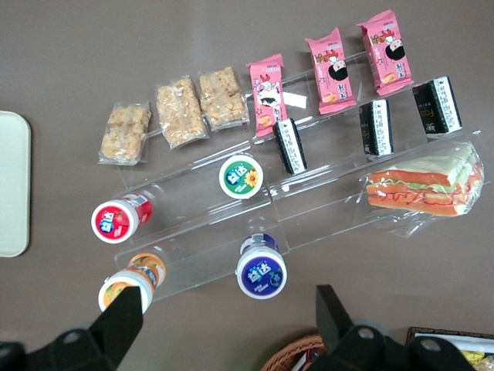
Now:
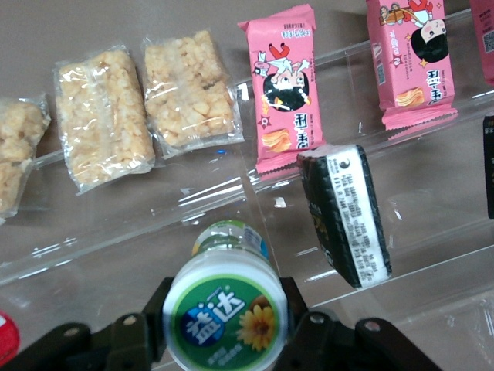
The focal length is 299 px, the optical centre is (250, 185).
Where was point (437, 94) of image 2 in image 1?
[343, 96]
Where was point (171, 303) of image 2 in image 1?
[222, 170]
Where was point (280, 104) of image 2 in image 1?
[266, 103]
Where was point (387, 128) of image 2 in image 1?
[321, 113]
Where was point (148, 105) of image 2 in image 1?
[202, 105]
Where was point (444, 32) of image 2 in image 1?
[344, 66]
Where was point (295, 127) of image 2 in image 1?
[273, 114]
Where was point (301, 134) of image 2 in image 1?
[276, 117]
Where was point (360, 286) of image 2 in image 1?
[293, 173]
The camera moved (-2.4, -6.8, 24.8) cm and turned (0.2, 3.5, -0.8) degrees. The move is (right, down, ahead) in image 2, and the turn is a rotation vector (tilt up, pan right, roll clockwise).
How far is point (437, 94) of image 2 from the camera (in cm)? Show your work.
In image 1: (343, 96)
Lens distortion: small
With the camera's turn undone = (343, 96) rotated by (-0.2, -3.5, 0.8) degrees = (324, 100)
Disparity in x = 324 - 437 = -113 px
Pixels from centre = 324 - 250 = 74 px
Depth = (focal length * move right - pixels from centre * move ahead) / disparity = (299 * (-2.4) - 74 * 24.8) / (-113) = (-717.6 - 1835.2) / (-113) = -2552.8 / (-113) = 22.6 cm
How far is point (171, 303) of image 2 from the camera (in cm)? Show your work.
In image 1: (222, 170)
Lens distortion: small
With the camera's turn undone = (222, 170) rotated by (-0.2, -3.5, 0.8) degrees = (204, 170)
Disparity in y = 170 - 303 = -133 px
Pixels from centre = 170 - 185 = -15 px
Depth = (focal length * move down - pixels from centre * move ahead) / disparity = (299 * (-6.8) - (-15) * 24.8) / (-133) = (-2033.2 - (-372)) / (-133) = -1661.2 / (-133) = 12.5 cm
